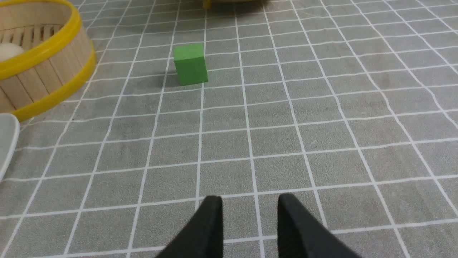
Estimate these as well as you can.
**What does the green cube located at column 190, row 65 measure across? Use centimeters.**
approximately 3.7 cm

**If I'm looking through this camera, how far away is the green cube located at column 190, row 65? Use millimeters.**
approximately 393 mm

